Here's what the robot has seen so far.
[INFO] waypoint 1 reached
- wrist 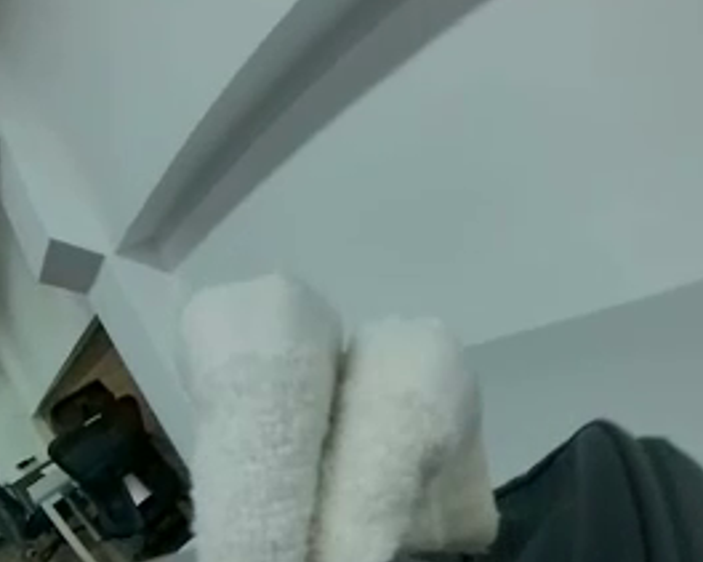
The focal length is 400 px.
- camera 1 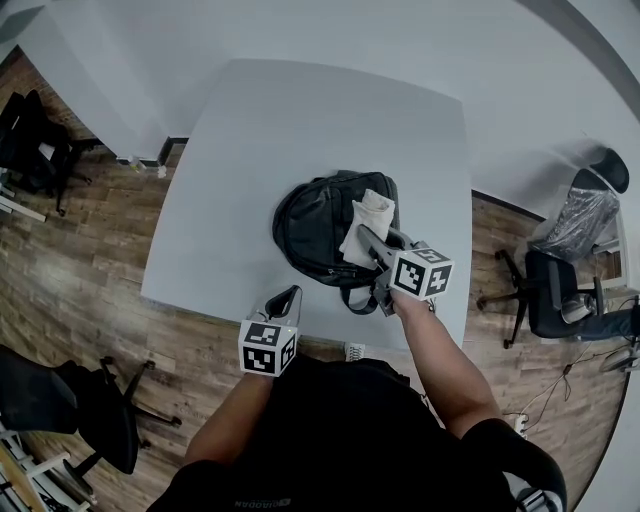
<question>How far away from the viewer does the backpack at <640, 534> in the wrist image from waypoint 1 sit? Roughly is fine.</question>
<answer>Estimated at 12 cm.</answer>
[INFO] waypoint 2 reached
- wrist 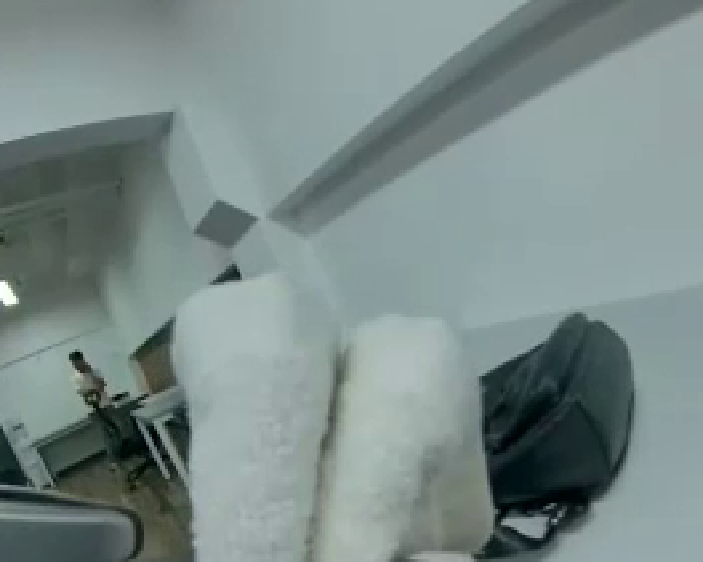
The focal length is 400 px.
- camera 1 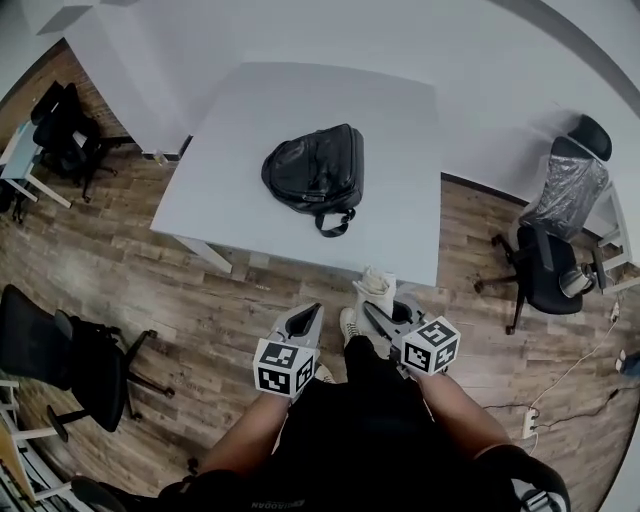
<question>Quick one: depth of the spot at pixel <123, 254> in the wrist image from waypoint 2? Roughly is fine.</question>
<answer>Roughly 402 cm from the viewpoint.</answer>
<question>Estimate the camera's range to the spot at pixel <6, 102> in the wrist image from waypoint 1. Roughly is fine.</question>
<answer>Roughly 118 cm from the viewpoint.</answer>
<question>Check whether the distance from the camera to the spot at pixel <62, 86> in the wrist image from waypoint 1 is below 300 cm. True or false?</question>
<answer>true</answer>
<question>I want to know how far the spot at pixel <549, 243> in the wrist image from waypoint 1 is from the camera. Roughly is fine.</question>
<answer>About 71 cm from the camera.</answer>
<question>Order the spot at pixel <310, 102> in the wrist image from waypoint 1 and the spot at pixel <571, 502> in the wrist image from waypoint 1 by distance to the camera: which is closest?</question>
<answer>The spot at pixel <571, 502> in the wrist image from waypoint 1 is closest.</answer>
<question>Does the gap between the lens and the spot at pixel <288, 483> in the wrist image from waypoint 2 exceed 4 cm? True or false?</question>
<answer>true</answer>
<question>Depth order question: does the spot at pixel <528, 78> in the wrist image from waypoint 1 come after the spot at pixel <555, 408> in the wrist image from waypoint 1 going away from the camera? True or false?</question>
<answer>true</answer>
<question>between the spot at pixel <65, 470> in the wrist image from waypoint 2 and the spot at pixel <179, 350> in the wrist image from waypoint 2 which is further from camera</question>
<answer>The spot at pixel <65, 470> in the wrist image from waypoint 2 is more distant.</answer>
